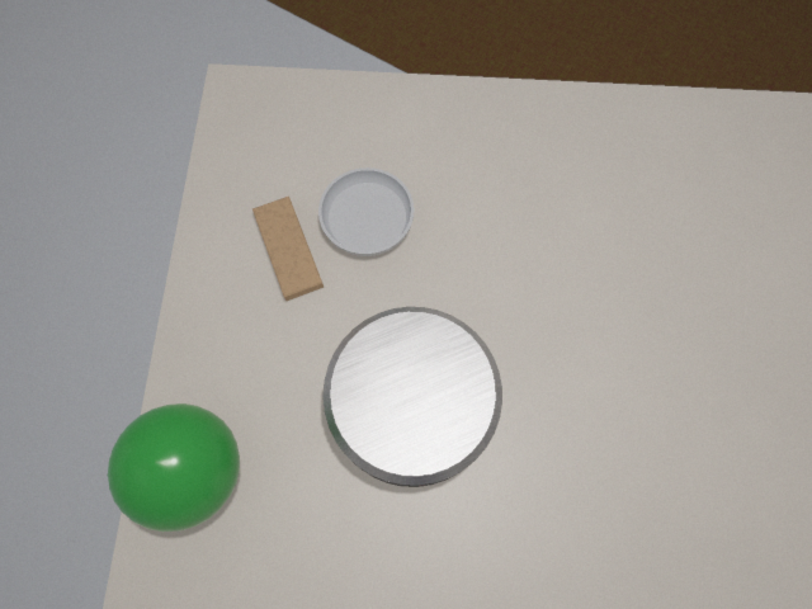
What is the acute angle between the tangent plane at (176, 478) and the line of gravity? Approximately 65 deg
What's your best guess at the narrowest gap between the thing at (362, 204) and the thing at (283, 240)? Approximately 0.01 meters
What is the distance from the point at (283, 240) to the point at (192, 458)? Approximately 0.13 meters
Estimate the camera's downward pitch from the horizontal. Approximately 72 deg
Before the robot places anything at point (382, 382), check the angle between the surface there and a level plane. Approximately 0 deg
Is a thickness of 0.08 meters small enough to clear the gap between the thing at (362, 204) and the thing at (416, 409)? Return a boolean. False
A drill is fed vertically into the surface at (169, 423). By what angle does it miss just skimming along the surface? Approximately 52 deg
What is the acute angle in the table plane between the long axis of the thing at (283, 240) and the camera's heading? Approximately 22 deg
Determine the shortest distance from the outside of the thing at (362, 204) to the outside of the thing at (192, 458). Approximately 0.11 meters
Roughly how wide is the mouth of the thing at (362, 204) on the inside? Approximately 0.05 meters
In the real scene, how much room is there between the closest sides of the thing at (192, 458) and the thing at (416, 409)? Approximately 0.04 meters
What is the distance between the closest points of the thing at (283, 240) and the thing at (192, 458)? Approximately 0.07 meters
